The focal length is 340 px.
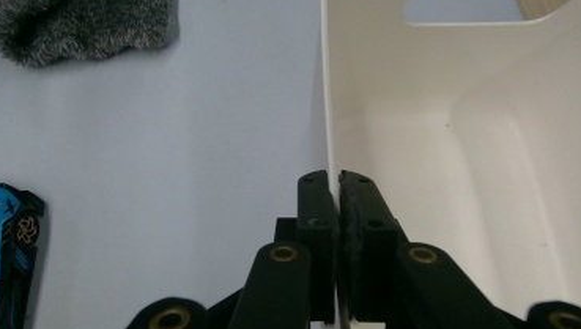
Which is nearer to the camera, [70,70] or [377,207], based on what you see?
[377,207]

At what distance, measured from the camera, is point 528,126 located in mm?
234

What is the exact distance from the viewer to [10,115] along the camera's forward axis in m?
0.251

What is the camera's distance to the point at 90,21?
0.866 ft

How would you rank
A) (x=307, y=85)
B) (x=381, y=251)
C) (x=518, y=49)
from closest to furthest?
1. (x=381, y=251)
2. (x=518, y=49)
3. (x=307, y=85)

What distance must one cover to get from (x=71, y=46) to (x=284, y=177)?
18.0cm

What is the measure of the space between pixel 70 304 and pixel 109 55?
0.180 m

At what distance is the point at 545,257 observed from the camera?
0.217 meters

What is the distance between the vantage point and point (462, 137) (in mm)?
245

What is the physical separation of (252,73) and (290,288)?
8.84 inches

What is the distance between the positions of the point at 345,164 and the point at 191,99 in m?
0.123

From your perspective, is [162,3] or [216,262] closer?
[216,262]

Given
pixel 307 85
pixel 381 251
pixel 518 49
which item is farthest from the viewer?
pixel 307 85

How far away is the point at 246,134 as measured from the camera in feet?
0.812

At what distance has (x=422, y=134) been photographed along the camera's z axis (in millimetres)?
246

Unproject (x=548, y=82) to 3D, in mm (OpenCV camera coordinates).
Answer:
(166, -53, 215)

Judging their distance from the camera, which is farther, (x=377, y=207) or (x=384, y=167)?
(x=384, y=167)

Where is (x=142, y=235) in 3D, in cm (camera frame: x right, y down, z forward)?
(-9.7, 4.7, 22.5)

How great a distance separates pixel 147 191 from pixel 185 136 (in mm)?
46

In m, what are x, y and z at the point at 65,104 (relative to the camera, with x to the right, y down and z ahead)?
(-0.165, -0.044, 0.254)

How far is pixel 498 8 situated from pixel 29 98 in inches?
14.99

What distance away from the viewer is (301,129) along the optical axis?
0.249 m

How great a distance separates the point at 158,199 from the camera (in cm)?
23.2
